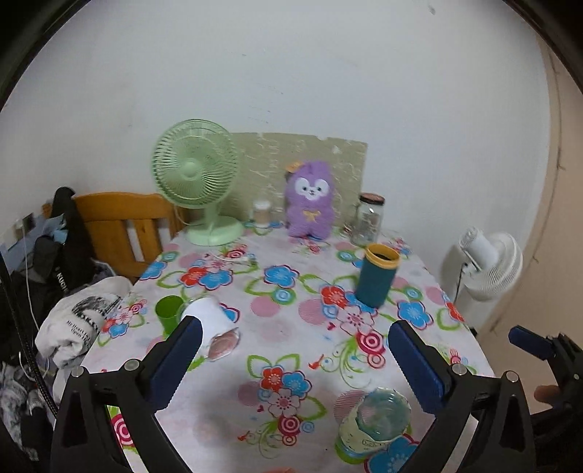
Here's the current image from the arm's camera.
Do you think the wooden chair or pixel <414, 137> is closer to the camera? Tell me briefly. (Use "N/A" if it's out of view.) Pixel <414, 137>, by the look of it.
Checking: how far is pixel <230, 330> from my camera right now? Answer in a sentence. The depth is 0.279 m.
How far off is pixel <351, 218> from whoever took this picture? Tell me briefly. Maybe 0.722 m.
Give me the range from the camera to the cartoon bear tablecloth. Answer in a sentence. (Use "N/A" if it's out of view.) N/A
